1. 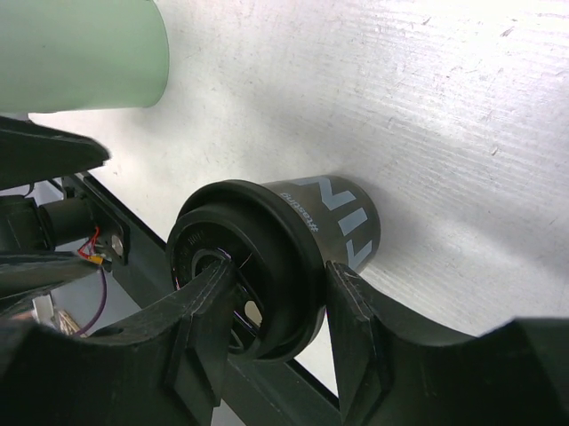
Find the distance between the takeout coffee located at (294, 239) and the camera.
I'd estimate 13.7 cm.
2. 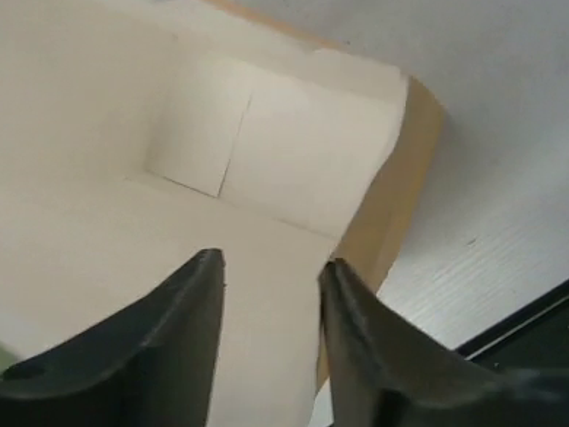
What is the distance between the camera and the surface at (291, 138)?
I'd estimate 42.7 cm.
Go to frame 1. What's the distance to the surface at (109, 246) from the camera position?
The surface at (109, 246) sits about 49.8 cm away.
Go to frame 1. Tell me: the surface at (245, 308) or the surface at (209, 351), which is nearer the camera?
I'd say the surface at (209, 351).
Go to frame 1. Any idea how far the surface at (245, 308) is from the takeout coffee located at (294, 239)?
roughly 3.7 cm
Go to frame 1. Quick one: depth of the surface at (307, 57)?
21.9 cm from the camera.
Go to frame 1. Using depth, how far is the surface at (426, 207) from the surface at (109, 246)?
Straight line: 45.0 cm.
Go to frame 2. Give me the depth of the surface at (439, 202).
That's 40.3 cm.
